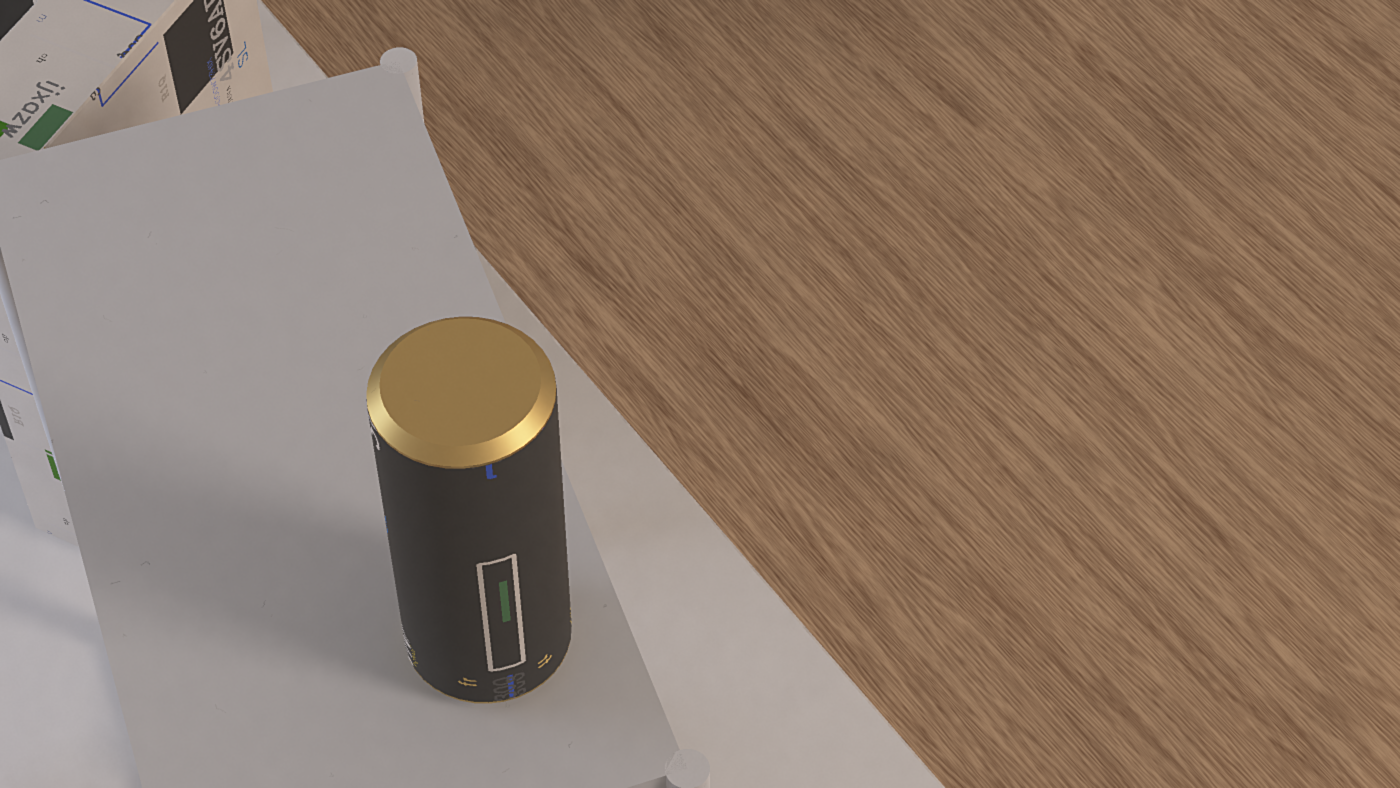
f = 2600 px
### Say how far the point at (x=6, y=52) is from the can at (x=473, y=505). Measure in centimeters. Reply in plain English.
Straight line: 44.6 centimeters.

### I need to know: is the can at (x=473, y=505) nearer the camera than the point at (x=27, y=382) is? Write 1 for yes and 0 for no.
1

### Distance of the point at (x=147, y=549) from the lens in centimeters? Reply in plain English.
Depth: 85.1 centimeters.

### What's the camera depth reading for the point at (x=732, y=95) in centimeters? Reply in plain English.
It's roughly 229.4 centimeters from the lens.

